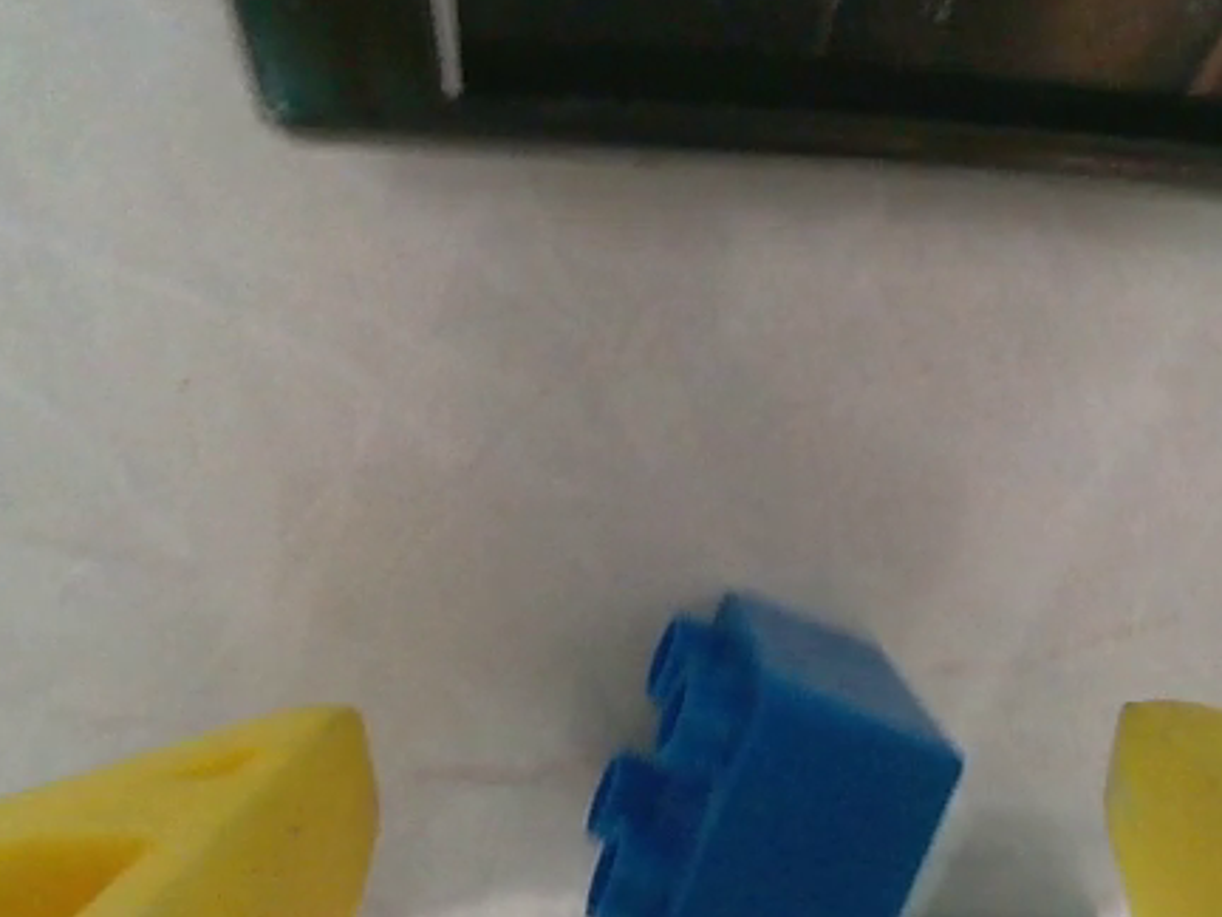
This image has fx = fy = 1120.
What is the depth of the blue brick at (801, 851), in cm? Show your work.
True span: about 2.9 cm
Opposite edges: (607, 770), (907, 896)
Span in pixels = sqrt((907 - 607)^2 + (896 - 770)^2) = 325 px
Depth = focal length * true span / span in pixels = 1120 * 2.9 / 325 = 10.0 cm
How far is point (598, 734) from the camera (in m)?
0.123
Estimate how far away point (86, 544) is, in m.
0.115
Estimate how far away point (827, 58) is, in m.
0.088
